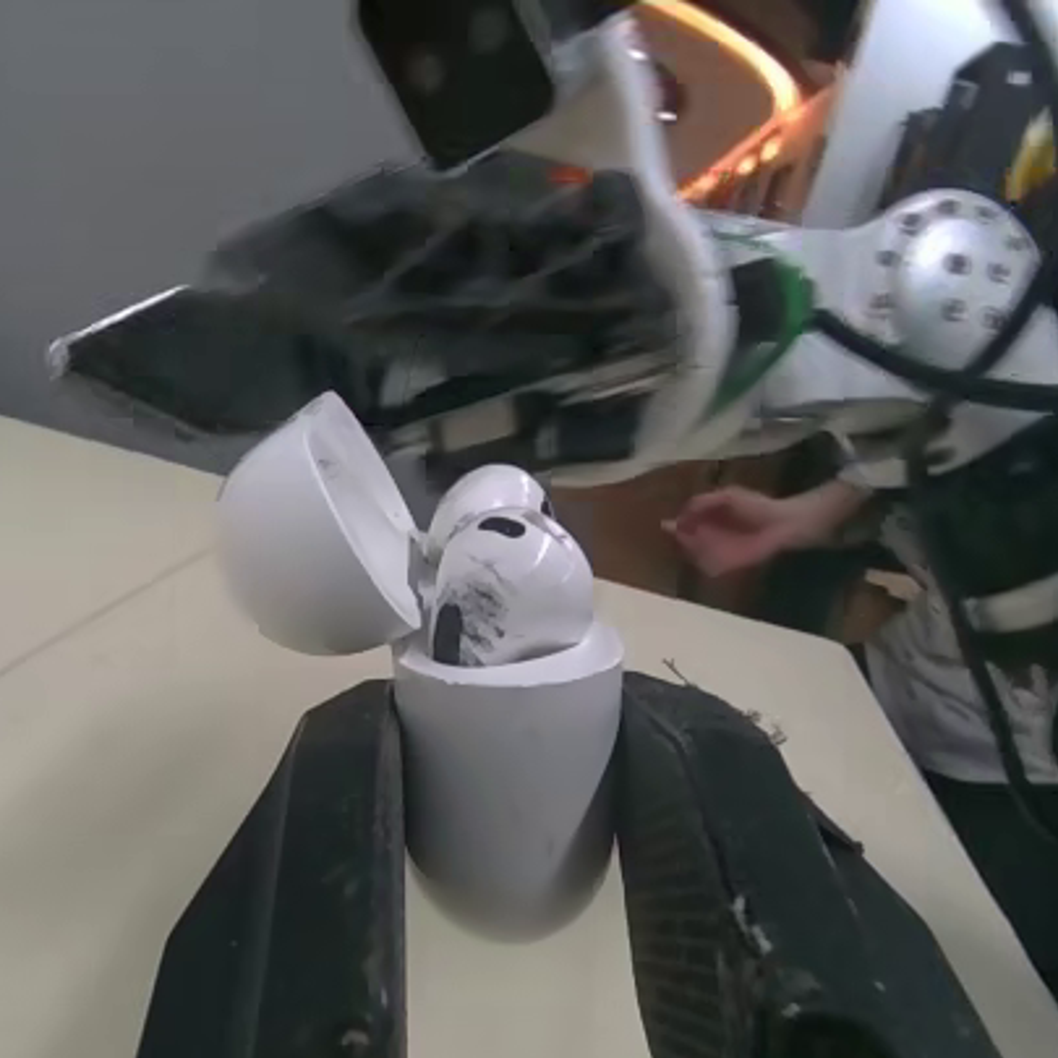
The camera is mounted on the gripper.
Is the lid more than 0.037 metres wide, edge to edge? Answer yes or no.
no
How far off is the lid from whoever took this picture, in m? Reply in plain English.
Close to 0.085 metres.
